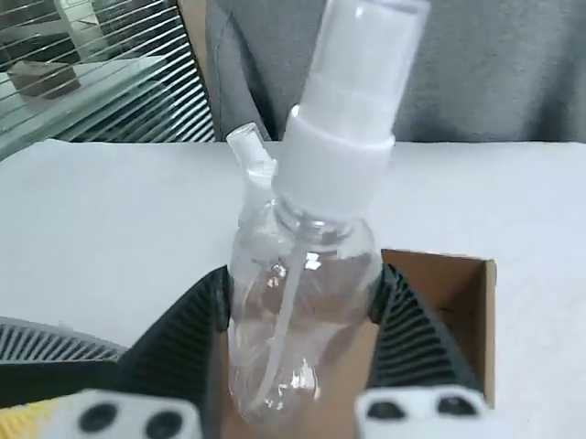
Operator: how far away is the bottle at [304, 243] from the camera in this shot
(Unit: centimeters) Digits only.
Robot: 11.5
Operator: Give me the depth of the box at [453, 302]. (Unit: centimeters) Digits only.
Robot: 29.1
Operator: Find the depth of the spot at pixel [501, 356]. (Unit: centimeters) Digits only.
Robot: 26.3
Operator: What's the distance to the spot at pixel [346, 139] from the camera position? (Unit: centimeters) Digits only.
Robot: 9.8
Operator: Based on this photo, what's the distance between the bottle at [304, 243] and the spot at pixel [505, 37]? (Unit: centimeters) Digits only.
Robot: 37.6
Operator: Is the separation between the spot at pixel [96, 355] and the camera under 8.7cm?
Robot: no
